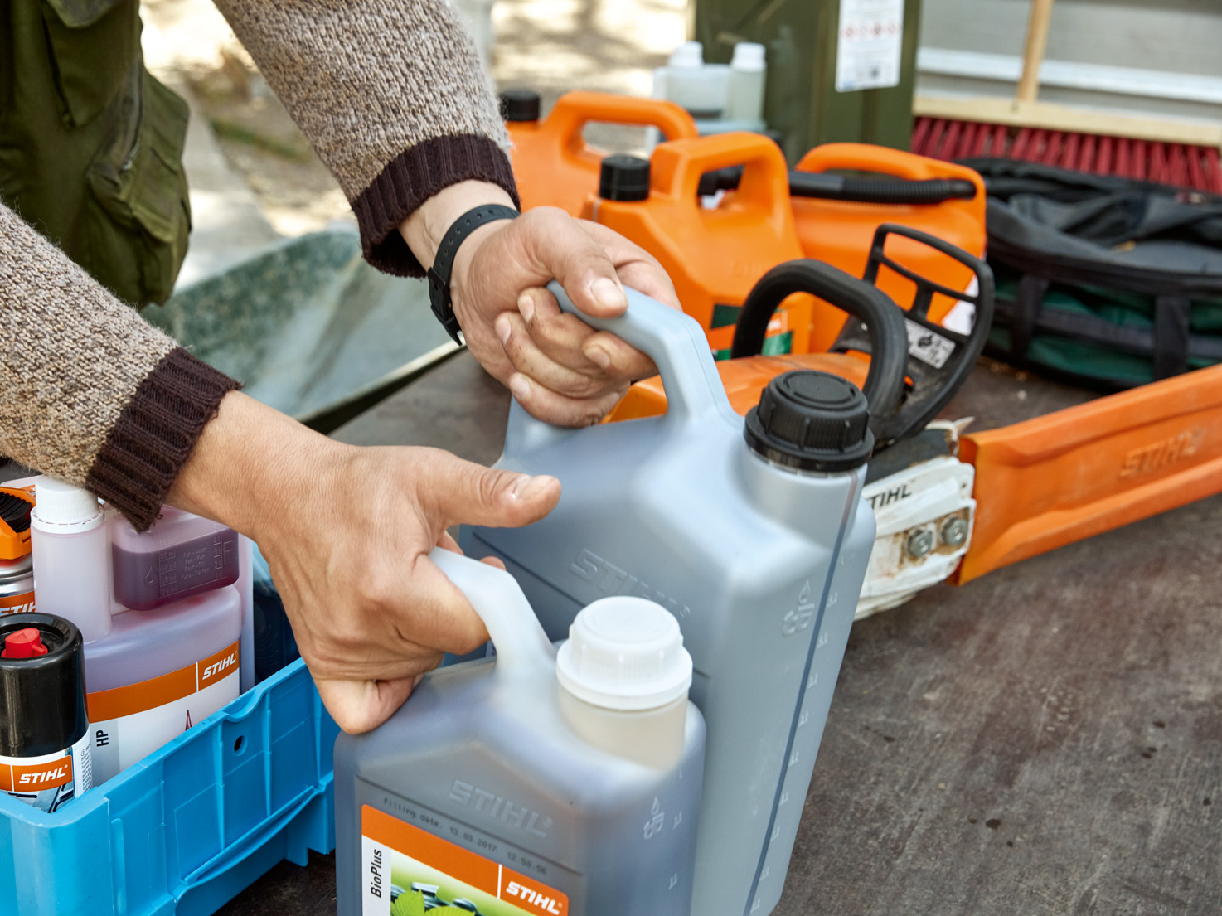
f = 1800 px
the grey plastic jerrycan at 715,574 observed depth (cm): 78.9
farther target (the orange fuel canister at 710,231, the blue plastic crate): orange fuel canister
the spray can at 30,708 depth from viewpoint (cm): 84.3
